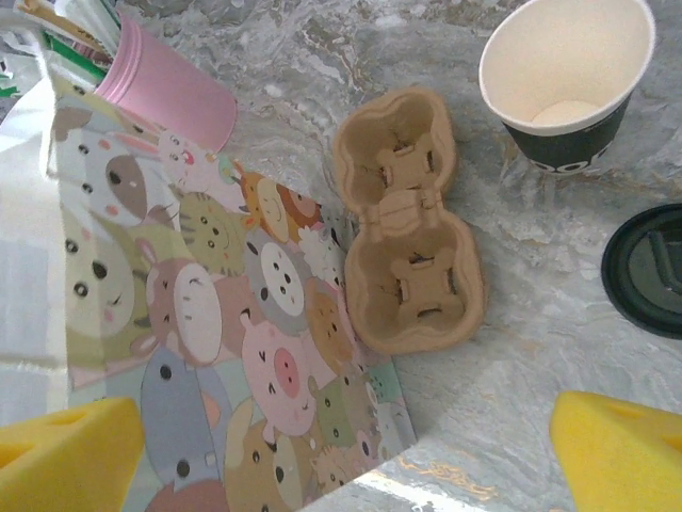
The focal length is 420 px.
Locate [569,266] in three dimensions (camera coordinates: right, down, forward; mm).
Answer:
(168, 7, 307)

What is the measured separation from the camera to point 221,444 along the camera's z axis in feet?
0.562

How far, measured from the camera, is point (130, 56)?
1.333 ft

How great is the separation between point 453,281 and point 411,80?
0.672ft

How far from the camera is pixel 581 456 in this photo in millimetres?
84

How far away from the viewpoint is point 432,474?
32.6 centimetres

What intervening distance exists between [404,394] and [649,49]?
0.920 feet

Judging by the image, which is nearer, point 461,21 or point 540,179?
point 540,179

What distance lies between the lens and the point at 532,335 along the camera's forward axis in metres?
0.310

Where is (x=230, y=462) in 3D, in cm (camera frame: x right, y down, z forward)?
(-4.6, 8.5, 17.1)

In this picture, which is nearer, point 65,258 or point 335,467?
point 65,258

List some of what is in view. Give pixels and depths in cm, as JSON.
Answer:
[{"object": "tan pulp carrier", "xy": [409, 225], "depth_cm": 32.4}, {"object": "loose black lid", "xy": [645, 272], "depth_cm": 26.9}, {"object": "dark-walled paper cup", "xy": [566, 75], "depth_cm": 29.0}]

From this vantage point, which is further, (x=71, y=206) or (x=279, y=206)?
(x=279, y=206)

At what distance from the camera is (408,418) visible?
34.0cm

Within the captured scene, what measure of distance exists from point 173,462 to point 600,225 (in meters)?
0.309

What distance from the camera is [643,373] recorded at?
0.272 metres

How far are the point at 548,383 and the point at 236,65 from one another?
20.32 inches

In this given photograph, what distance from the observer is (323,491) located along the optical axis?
214 millimetres
